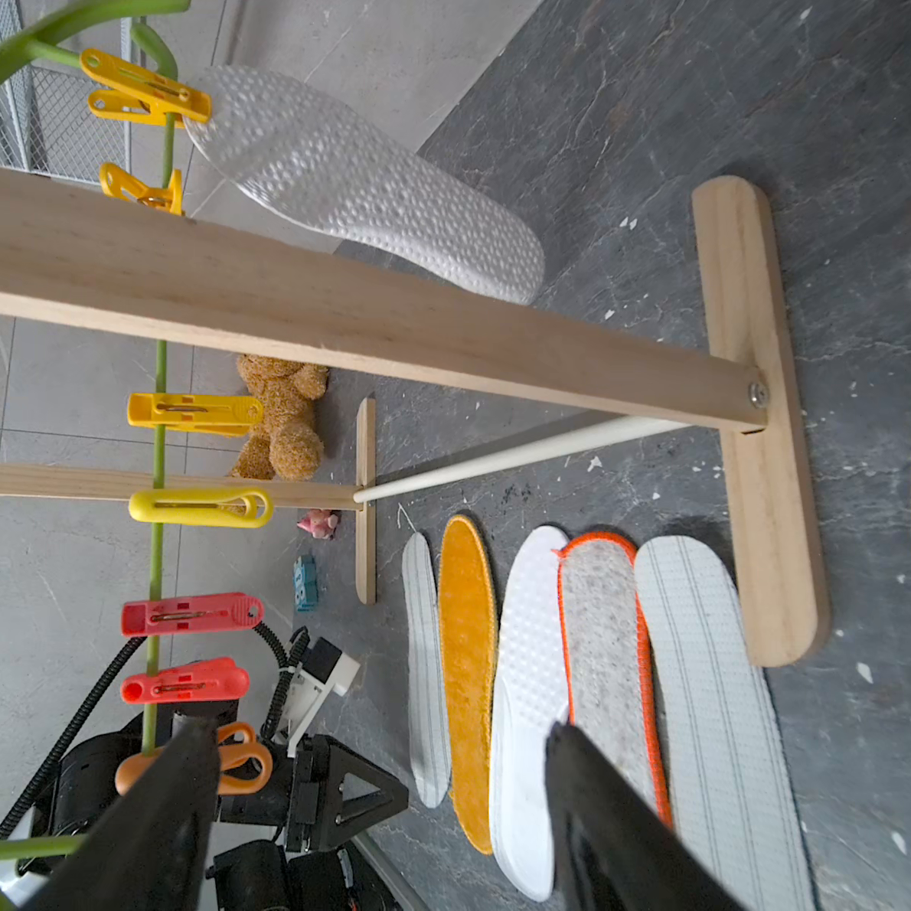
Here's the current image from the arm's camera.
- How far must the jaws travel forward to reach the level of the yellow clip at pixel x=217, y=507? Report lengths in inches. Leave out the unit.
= 5.1
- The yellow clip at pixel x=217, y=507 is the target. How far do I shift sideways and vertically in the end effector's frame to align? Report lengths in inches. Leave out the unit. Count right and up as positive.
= -3.0, -1.3
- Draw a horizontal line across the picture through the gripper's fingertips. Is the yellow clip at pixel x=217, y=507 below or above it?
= above
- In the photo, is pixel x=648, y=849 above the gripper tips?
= no
